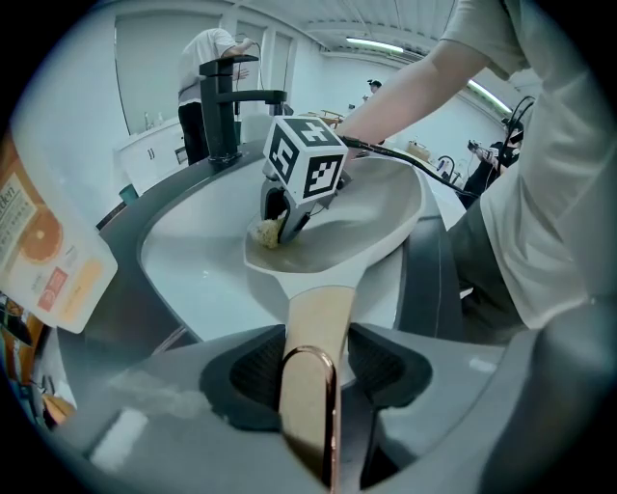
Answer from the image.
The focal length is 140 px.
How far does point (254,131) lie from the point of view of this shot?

Roughly 81.9cm.

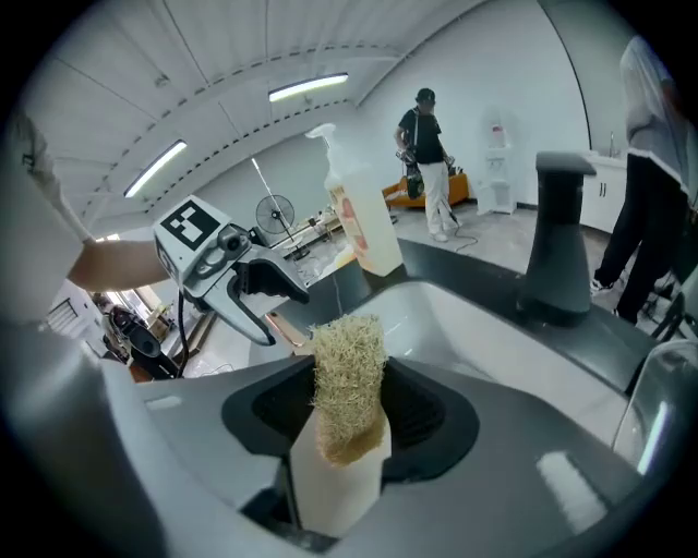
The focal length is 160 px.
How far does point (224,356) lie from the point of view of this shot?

Roughly 173.8cm.

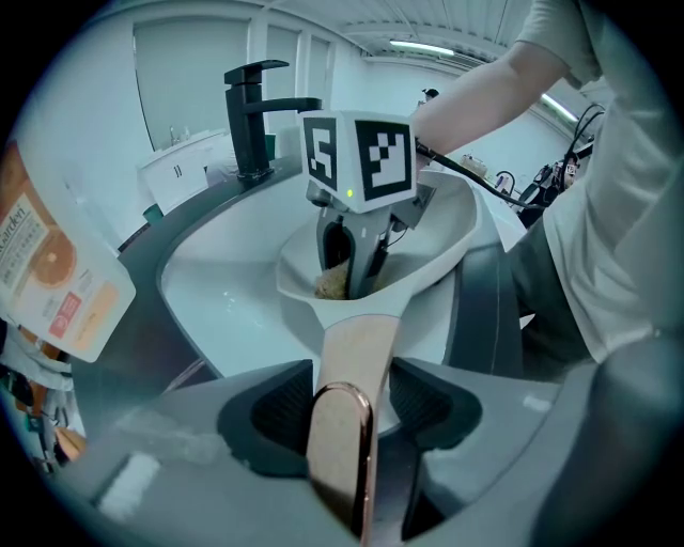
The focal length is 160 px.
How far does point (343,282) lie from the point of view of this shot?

Roughly 18.9cm.

